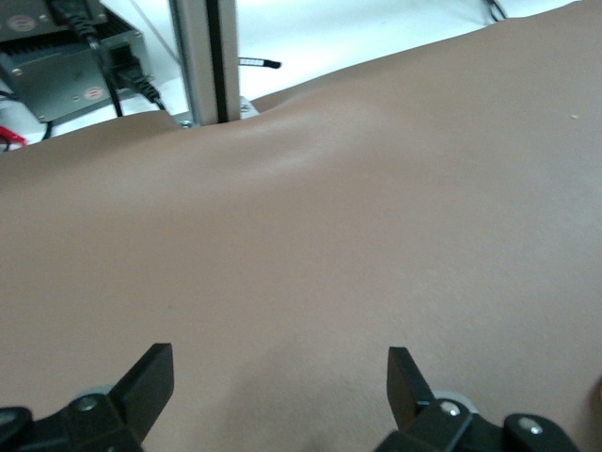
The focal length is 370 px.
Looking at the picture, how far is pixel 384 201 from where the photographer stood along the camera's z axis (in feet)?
1.009

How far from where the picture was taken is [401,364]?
134mm

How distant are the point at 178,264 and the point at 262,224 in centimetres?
6.8

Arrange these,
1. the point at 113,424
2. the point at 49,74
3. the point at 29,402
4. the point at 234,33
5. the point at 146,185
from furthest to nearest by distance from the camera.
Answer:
the point at 49,74 → the point at 146,185 → the point at 234,33 → the point at 29,402 → the point at 113,424

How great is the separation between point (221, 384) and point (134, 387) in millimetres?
103

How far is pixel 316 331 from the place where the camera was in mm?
235

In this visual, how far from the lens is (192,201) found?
0.944ft

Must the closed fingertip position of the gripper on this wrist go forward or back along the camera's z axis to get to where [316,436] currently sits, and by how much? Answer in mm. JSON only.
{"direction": "forward", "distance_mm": 36}

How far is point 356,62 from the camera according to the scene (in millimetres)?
441

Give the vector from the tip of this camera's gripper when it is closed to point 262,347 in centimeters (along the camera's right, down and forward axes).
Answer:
(-1.5, 1.0, 6.2)

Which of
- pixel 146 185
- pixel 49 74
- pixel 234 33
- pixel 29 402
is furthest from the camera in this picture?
pixel 49 74

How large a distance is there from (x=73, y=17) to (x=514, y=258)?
0.437 metres

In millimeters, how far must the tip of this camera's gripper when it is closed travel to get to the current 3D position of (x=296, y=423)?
60

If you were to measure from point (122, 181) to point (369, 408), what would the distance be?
24.7cm

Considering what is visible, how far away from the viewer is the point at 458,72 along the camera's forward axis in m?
0.443

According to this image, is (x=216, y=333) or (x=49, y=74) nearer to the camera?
(x=216, y=333)

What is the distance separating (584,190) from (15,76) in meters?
0.522

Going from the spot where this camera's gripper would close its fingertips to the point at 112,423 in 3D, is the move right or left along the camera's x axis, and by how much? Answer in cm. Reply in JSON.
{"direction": "left", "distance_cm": 3.8}

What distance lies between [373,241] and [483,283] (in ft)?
0.282

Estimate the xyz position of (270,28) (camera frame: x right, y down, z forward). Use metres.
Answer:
(-0.044, -0.264, 0.476)

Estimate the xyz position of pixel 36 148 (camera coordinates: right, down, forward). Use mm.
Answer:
(-225, -69, 304)

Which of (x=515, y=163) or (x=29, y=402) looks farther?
(x=515, y=163)

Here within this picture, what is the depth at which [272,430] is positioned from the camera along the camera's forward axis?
0.200m

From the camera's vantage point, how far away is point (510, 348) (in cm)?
24.2

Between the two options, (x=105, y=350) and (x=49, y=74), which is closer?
(x=105, y=350)

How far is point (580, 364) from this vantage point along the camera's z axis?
240 millimetres

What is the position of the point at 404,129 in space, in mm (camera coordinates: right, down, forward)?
(102, -102, 368)
